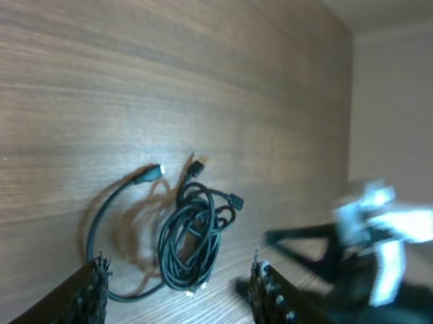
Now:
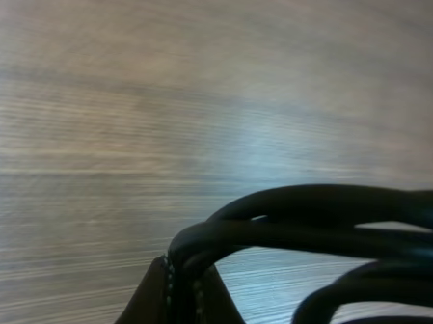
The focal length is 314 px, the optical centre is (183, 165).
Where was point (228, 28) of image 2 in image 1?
[149, 103]
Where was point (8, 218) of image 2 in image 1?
[20, 252]
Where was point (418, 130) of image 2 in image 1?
[263, 151]
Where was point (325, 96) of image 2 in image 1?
[209, 138]
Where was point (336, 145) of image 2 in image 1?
[218, 168]
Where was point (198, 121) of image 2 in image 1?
[136, 166]
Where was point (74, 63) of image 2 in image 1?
[58, 138]
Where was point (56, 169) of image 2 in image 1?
[50, 212]
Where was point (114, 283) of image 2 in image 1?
hidden
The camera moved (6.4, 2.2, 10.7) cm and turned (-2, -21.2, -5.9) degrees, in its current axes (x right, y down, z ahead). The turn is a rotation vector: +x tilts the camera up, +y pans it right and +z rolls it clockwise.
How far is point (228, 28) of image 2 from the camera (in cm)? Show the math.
In image 1: (149, 103)
Lens distortion: small
Corrected for the turn = (149, 103) rotated by (2, 21.2, 5.9) degrees = (275, 92)
Parallax in y = 92 − 28 = 64 px
Pixels from centre = 92 − 165 = -73 px
Depth = (focal length × move down − pixels from centre × move ahead) ÷ parallax = (314 × 2.2 − (-73) × 10.7) ÷ 64 = (690.8 − (-781.1)) ÷ 64 = 1471.9 ÷ 64 = 23.0 cm
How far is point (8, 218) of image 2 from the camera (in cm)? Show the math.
In image 1: (20, 252)
Lens distortion: small
Corrected for the turn = (20, 252) rotated by (2, 21.2, 5.9) degrees = (143, 222)
Parallax in x = 143 − 8 = 135 px
Pixels from centre = 143 − 183 = -40 px
Depth = (focal length × move right − pixels from centre × move ahead) ÷ parallax = (314 × 6.4 − (-40) × 10.7) ÷ 135 = (2009.6 − (-428)) ÷ 135 = 2437.6 ÷ 135 = 18.1 cm
